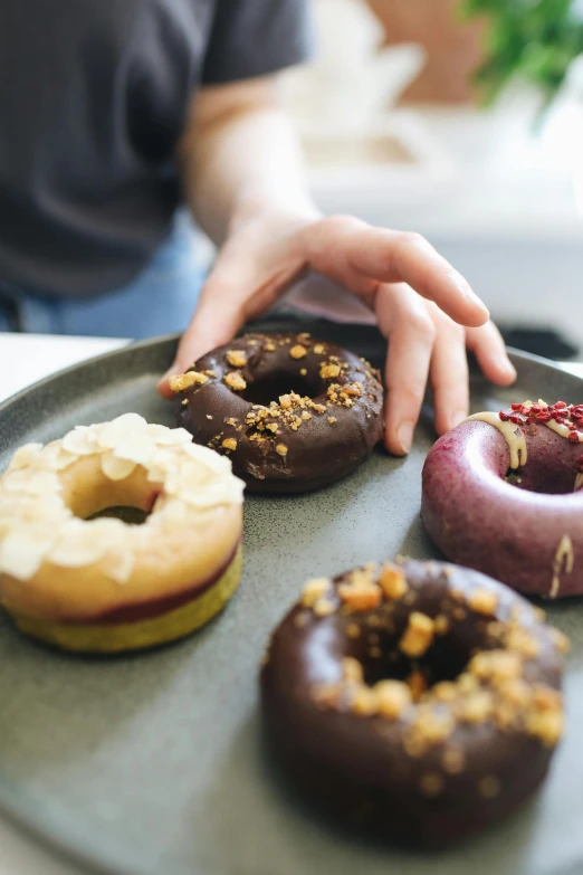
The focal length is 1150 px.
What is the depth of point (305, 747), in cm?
31.3
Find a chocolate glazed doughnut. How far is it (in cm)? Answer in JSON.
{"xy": [413, 698], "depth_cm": 33.7}
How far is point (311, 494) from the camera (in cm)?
41.7
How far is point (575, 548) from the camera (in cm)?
36.4
